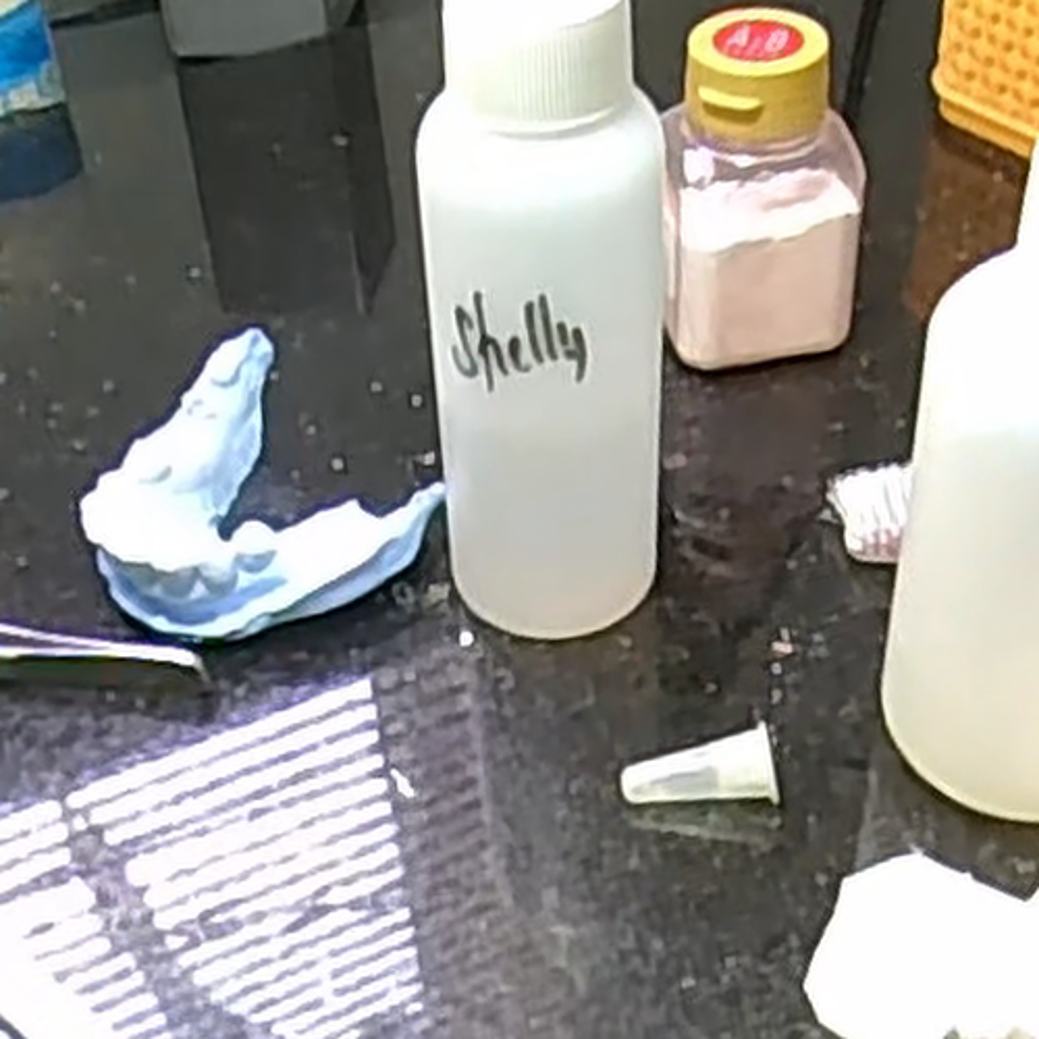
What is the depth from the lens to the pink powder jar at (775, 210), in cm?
34.7
